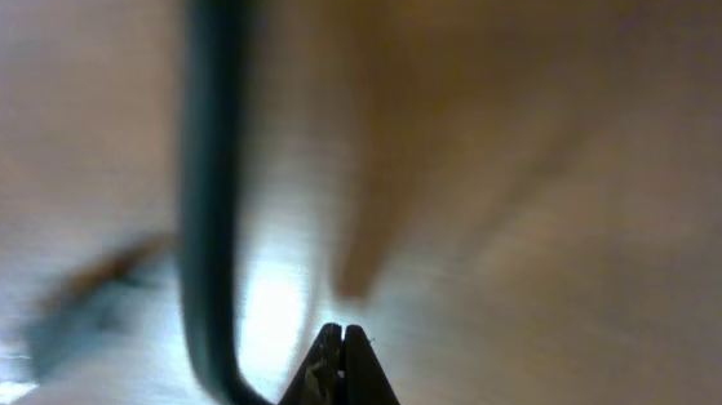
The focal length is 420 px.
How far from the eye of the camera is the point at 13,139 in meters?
0.08

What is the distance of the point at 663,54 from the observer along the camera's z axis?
0.08 metres

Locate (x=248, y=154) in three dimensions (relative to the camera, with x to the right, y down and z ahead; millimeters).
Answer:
(-24, -10, 87)

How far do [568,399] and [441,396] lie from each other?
0.04 m

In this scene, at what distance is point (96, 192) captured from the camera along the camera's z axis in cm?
9.1

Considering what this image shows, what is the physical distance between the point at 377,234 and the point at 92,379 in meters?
0.10

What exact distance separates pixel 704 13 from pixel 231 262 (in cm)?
10.8

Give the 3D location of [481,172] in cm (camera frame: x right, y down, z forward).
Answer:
(2.6, -0.7, 9.1)

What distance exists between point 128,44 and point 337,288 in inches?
2.79

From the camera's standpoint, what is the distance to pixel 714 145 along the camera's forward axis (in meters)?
0.09

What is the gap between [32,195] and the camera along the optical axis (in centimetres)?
9.2

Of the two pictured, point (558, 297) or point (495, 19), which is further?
point (558, 297)

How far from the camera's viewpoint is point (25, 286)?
0.11 m

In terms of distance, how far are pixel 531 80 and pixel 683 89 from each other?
3.0 cm

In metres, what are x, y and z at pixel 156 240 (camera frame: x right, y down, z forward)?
(-0.049, 0.009, 0.099)

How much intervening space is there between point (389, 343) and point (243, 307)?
0.04 meters

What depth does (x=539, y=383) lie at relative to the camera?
0.13m

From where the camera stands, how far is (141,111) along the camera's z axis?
0.08 m

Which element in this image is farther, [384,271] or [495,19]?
[384,271]

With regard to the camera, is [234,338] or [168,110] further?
[234,338]

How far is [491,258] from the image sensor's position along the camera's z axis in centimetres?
10.4
